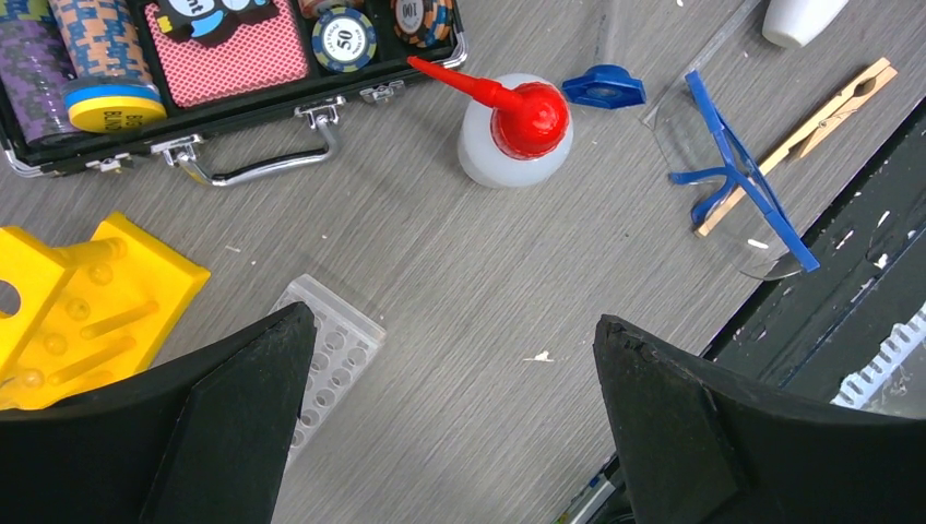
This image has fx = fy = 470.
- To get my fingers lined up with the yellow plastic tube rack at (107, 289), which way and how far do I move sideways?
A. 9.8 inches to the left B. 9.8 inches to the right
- A
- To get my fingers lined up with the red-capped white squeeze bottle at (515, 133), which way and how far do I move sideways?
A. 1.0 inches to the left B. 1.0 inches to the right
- B
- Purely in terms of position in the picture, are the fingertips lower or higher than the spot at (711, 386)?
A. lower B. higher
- B
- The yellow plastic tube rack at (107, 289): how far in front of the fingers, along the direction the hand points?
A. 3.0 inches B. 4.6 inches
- B
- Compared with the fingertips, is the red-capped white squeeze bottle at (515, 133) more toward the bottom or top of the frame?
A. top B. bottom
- A
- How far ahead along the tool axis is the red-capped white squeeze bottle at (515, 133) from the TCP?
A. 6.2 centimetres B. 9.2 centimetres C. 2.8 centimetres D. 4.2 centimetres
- B
